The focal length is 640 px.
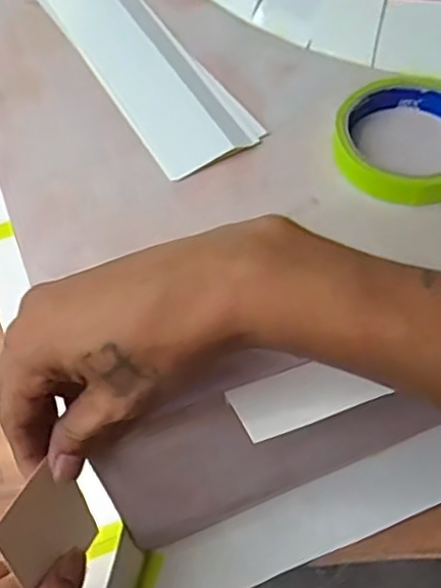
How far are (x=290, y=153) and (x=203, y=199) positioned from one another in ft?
0.204

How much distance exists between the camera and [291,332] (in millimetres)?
233

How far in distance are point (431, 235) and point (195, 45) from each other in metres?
0.218

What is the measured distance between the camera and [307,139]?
40.3cm

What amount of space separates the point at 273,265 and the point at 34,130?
0.830ft

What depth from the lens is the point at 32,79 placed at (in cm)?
45.2

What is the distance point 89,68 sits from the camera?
45.2 centimetres

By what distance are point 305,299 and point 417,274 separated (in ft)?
0.151

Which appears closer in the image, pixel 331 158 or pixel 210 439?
pixel 210 439

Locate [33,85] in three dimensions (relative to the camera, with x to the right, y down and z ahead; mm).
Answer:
(-129, -143, 448)

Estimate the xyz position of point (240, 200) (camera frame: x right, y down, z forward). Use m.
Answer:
(0.012, -0.056, 0.389)

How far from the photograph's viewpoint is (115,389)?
0.254 metres

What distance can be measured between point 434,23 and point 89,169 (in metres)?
0.250

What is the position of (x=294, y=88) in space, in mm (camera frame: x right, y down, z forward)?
(49, -136, 429)

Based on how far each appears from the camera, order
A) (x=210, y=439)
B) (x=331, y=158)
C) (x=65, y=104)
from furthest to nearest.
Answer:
(x=65, y=104) → (x=331, y=158) → (x=210, y=439)

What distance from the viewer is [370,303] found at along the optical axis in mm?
233

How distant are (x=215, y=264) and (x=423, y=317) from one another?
0.078m

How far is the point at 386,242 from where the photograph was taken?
37.9 centimetres

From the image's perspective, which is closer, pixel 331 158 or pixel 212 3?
pixel 331 158

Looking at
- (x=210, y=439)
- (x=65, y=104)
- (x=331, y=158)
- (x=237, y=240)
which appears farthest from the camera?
(x=65, y=104)

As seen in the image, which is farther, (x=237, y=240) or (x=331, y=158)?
(x=331, y=158)

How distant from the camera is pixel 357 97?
1.331ft

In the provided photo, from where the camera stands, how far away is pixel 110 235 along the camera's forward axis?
0.377m
